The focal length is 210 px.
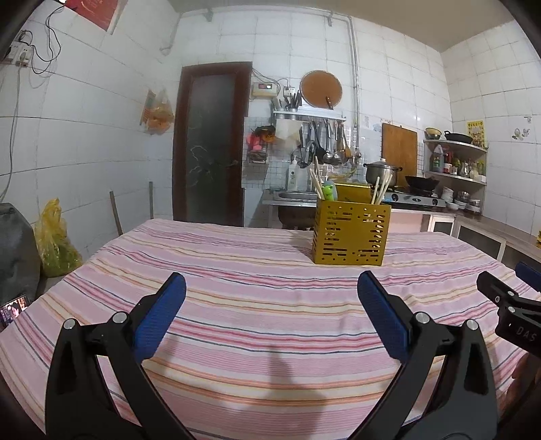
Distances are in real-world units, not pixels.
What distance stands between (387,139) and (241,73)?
143.5 cm

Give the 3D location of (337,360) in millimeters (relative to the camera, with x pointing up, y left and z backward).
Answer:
(-151, -70, -172)

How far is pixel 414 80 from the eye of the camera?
4.831 ft

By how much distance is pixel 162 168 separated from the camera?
1.68m

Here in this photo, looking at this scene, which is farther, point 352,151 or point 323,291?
point 352,151

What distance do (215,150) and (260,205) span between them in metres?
0.61

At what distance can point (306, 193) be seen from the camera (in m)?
1.58

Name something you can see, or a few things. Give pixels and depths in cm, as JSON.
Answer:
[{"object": "caddy", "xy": [350, 234], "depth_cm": 39.4}, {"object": "striped cloth", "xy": [236, 271], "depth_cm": 35.7}, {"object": "green frog-topped utensil", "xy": [328, 191], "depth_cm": 38.1}]

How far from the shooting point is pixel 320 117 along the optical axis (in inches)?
60.46

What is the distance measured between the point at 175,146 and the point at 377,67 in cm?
207.5

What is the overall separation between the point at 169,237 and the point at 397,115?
82.51 inches

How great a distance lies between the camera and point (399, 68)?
4.762 feet

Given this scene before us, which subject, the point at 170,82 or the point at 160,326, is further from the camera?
the point at 170,82

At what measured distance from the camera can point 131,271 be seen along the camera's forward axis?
29.5cm

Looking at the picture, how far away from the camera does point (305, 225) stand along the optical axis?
4.221 feet

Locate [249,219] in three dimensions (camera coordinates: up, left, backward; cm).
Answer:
(-3.6, 18.1, -178.0)

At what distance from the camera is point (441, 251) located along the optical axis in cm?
43.7

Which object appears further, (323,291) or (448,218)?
(448,218)
